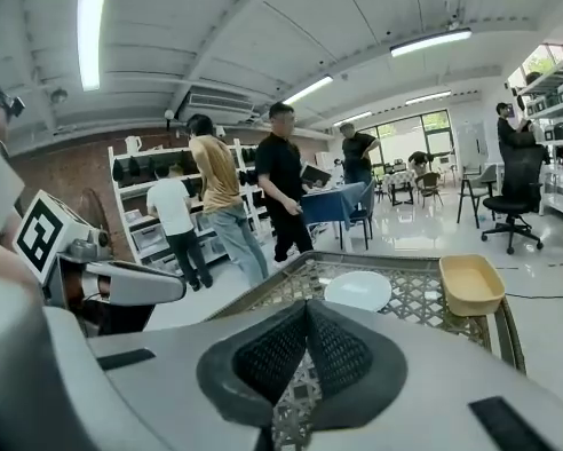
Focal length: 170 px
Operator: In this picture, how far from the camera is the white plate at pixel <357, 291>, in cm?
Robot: Maybe 38.3 centimeters.
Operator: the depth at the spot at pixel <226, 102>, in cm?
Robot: Maybe 267.9 centimeters.
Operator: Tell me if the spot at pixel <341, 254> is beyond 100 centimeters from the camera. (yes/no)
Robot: no
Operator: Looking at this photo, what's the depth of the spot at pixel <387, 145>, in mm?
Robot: I'd say 4642 millimeters.
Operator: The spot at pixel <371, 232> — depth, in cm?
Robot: Looks like 221.0 centimeters.
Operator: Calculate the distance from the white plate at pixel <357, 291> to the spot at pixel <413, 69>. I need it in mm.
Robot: It's about 4643 millimeters.
